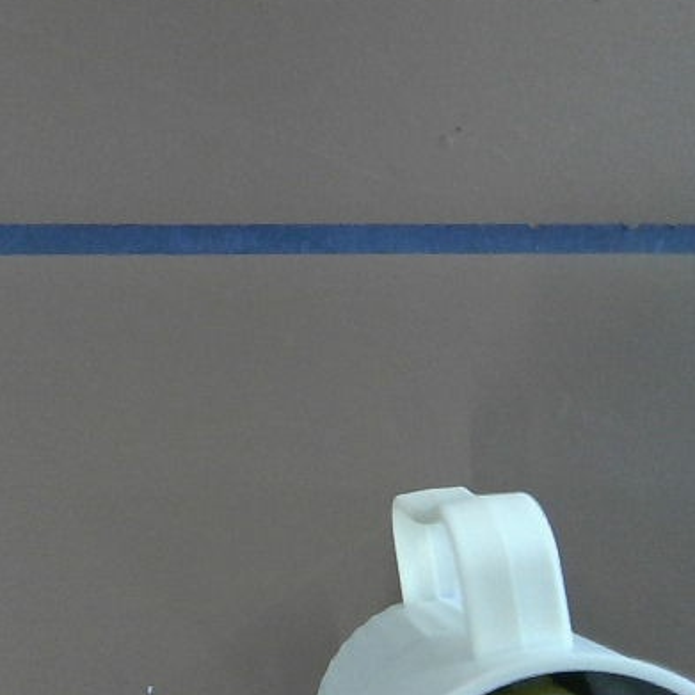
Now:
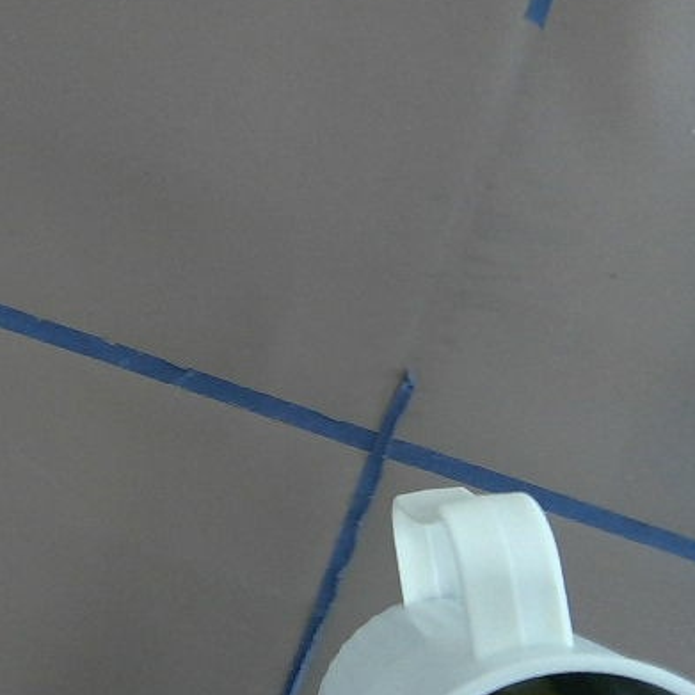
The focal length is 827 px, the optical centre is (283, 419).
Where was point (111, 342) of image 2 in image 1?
[572, 224]
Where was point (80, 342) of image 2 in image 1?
[535, 235]
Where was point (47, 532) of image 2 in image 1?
[570, 493]
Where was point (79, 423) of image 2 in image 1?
[566, 340]
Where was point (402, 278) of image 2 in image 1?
out of view
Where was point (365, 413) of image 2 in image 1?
out of view
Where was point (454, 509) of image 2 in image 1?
moved
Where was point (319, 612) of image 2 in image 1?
out of view
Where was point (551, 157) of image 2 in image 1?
out of view
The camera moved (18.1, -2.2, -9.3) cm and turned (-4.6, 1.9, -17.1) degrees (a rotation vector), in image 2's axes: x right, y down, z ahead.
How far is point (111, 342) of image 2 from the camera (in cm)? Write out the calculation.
Same point in image 1: (572, 224)
Lens distortion: small
With the camera's turn undone = (572, 224) rotated by (4.6, -1.9, 17.1) degrees = (601, 247)
Parallax in x = 601 − 111 = 490 px
Pixels from centre = 601 − 283 = 318 px
Depth = (focal length × move right − pixels from centre × move ahead) ÷ parallax = (827 × 18.1 − 318 × (-9.3)) ÷ 490 = (14968.7 − (-2957.4)) ÷ 490 = 17926.1 ÷ 490 = 36.6 cm
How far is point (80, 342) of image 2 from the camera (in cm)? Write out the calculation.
Same point in image 1: (535, 235)
Lens distortion: small
With the camera's turn undone = (535, 235) rotated by (4.6, -1.9, 17.1) degrees = (563, 247)
Parallax in x = 563 − 80 = 483 px
Pixels from centre = 563 − 283 = 280 px
Depth = (focal length × move right − pixels from centre × move ahead) ÷ parallax = (827 × 18.1 − 280 × (-9.3)) ÷ 483 = (14968.7 − (-2604)) ÷ 483 = 17572.7 ÷ 483 = 36.4 cm
